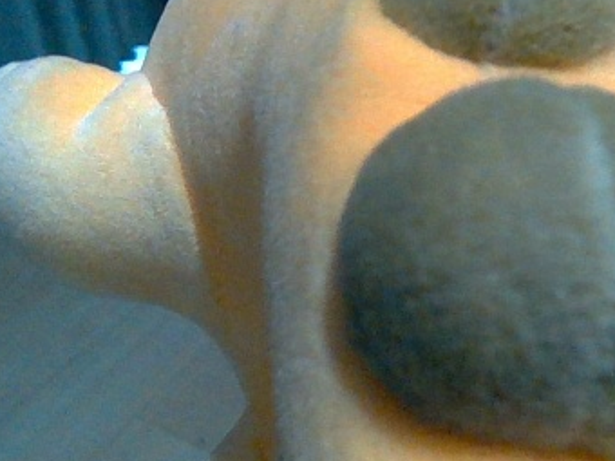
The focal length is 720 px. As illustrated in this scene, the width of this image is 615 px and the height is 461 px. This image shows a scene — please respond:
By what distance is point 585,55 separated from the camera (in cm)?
5.9

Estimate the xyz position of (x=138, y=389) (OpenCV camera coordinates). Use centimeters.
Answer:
(-18.7, 17.8, 84.1)

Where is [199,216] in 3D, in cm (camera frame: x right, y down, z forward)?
(-1.6, -0.2, 11.0)

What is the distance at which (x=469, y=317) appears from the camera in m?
0.047

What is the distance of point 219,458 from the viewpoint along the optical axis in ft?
0.361

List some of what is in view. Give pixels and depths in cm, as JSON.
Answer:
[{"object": "plush toy", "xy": [494, 219], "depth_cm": 4.7}]

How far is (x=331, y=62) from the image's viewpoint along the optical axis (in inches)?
2.68

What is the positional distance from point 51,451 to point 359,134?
0.807 metres

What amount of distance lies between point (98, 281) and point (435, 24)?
0.080 metres

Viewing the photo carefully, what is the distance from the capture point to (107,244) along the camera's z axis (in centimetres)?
11.6

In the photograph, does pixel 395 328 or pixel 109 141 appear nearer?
pixel 395 328

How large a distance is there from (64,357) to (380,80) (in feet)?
2.927

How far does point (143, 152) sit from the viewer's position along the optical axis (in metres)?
0.113

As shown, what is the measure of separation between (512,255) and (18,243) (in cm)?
9.5

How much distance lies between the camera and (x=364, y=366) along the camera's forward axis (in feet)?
0.180

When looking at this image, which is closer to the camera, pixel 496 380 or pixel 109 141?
pixel 496 380

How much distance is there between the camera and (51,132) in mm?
118
